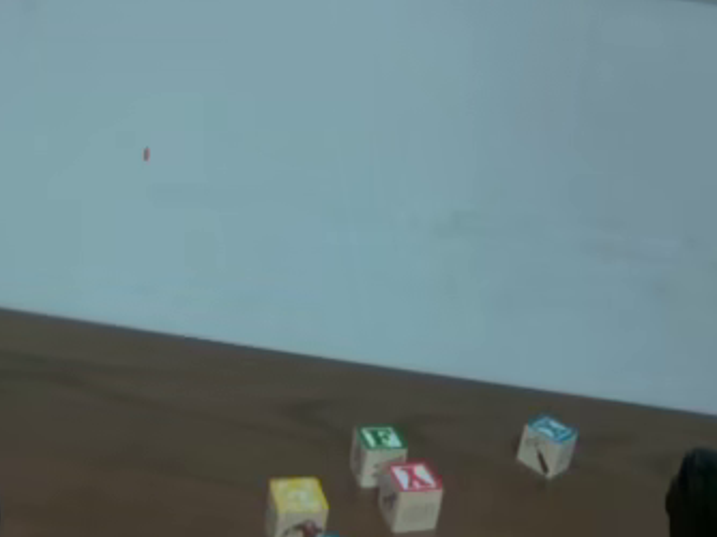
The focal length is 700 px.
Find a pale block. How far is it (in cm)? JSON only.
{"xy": [295, 514], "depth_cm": 39.6}
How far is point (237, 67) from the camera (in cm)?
59.4
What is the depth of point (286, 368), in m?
0.629
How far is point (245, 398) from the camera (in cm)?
56.6
